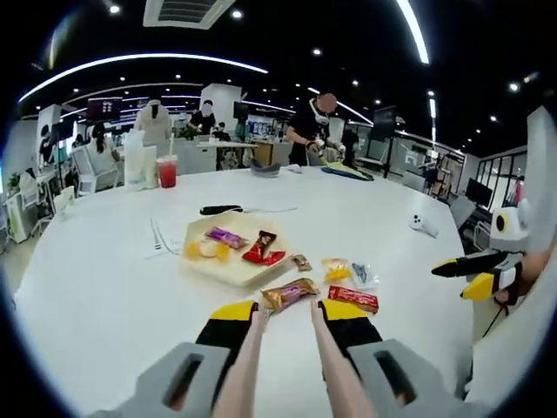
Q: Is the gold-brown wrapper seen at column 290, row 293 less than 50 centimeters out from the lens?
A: yes
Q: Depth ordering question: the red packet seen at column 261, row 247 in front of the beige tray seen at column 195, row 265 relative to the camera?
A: no
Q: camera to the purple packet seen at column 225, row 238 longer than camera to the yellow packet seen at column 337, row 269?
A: yes
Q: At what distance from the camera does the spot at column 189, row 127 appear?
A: 249.4 centimeters
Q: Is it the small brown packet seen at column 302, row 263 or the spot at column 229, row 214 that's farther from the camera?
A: the spot at column 229, row 214
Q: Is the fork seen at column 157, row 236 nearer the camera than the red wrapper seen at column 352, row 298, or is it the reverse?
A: the red wrapper
